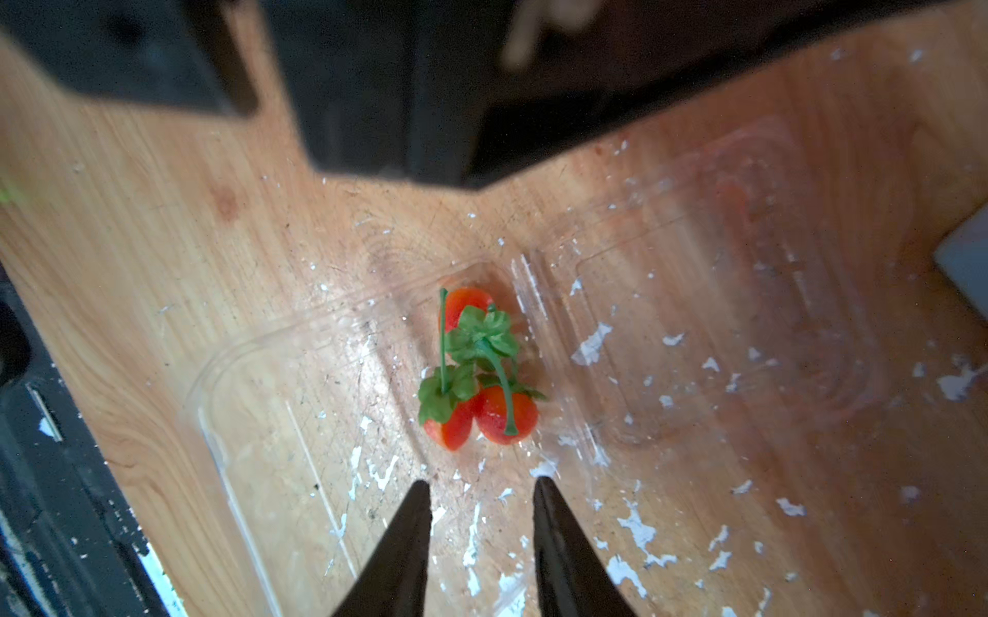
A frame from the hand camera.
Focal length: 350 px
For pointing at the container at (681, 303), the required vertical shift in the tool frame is up.
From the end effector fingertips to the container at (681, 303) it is 106 mm.
